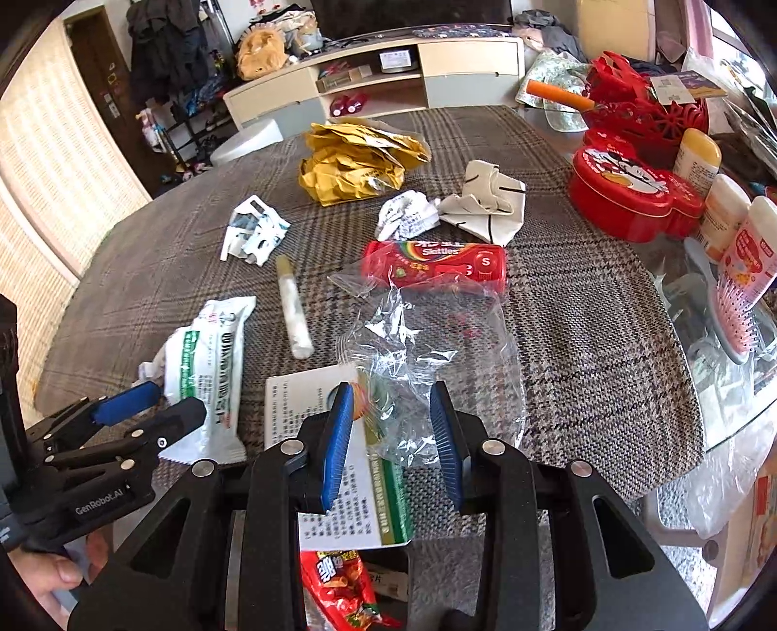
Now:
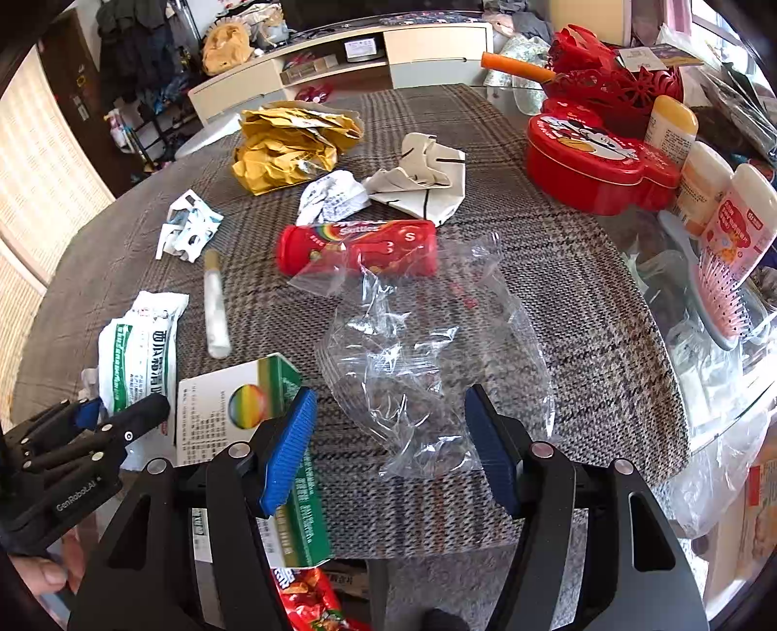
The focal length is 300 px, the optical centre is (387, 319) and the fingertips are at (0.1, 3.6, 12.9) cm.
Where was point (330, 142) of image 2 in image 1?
[399, 162]
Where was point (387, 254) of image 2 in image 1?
[466, 276]
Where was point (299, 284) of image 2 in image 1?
[382, 295]
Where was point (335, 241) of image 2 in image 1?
[419, 261]
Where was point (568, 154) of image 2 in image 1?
[610, 187]
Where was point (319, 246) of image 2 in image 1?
[404, 264]
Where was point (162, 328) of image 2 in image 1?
[230, 330]
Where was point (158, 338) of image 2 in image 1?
[226, 340]
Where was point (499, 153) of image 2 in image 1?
[547, 180]
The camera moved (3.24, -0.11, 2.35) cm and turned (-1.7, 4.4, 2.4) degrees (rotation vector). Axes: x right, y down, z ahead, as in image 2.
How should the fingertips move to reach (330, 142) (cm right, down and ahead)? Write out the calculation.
In image 1: (399, 162)
Lens distortion: too large to triangulate
Depth by eye ≈ 20.9 cm
Right of the camera ≈ -4.5 cm
Down from the camera ≈ -14.2 cm
From the fingertips = (right, down, depth) - fingertips = (-4.5, -14.2, 20.9) - (0.1, 3.6, 12.9) = (-4.6, -17.8, 8.0) cm
Between the fingers? no
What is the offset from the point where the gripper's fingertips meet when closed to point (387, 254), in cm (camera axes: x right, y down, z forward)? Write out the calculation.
In image 1: (466, 276)
Lens distortion: small
With the camera's turn undone = (466, 276) rotated by (1.7, -4.4, -2.4) degrees = (440, 265)
Disparity in x = 440 - 387 = 53 px
Pixels from centre = 440 - 387 = 53 px
Depth = (focal length × move right - pixels from centre × move ahead) / disparity = (300 × 3.24 - 53 × 2.35) / 53 = (972 - 124.55) / 53 = 847.45 / 53 = 16.0 cm
Right of the camera = (x - centre x) × depth / focal length = (387 - 387) × 16.0 / 300 = 0.0 cm
Down from the camera = (y - centre y) × depth / focal length = (254 - 319) × 16.0 / 300 = -3.5 cm
From the fingertips = (right, down, depth) - fingertips = (0.0, -3.5, 16.0) - (0.1, 3.6, 12.9) = (-0.1, -7.1, 3.1) cm
Between the fingers? no
